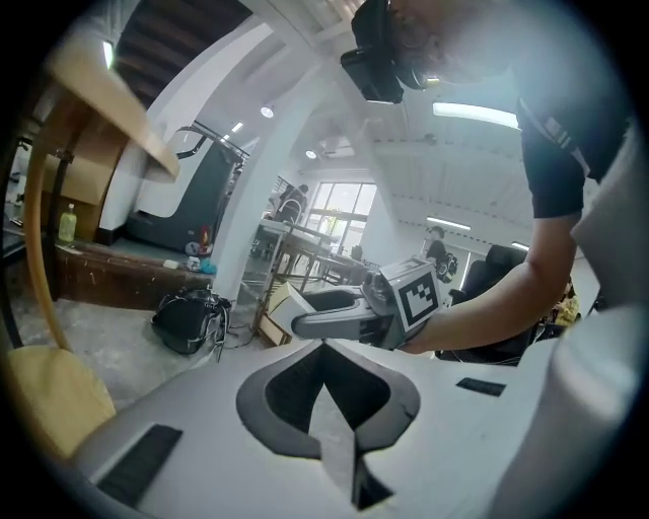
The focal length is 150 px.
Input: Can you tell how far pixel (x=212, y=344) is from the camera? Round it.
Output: ~0.6 meters.
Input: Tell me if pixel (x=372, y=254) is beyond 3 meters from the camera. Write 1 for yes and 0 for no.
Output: 1
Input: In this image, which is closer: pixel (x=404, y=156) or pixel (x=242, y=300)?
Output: Pixel (x=242, y=300).
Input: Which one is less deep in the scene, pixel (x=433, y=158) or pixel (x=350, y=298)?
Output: Pixel (x=350, y=298).
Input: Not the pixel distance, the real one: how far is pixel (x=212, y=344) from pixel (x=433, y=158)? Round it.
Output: ~3.6 meters.
